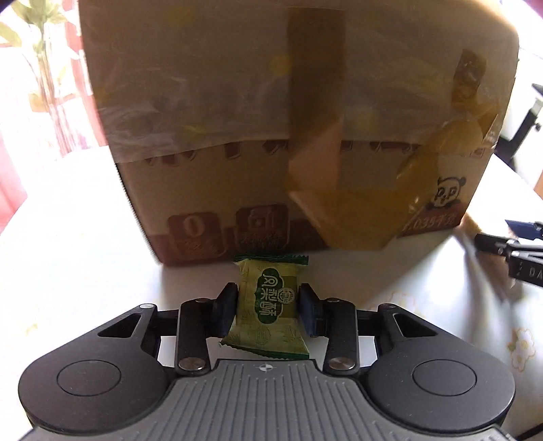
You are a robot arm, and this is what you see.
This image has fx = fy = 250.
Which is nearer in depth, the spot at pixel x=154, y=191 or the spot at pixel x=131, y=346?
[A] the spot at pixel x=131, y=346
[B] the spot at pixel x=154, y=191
[A]
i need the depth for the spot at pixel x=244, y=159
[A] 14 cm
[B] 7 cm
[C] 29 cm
[A]
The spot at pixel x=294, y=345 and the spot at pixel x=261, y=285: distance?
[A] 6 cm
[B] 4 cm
[B]
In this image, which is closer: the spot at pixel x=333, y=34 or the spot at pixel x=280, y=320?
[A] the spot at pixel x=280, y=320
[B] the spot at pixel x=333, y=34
[B]
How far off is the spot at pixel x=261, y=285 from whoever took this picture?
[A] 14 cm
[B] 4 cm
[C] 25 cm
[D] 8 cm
[A]
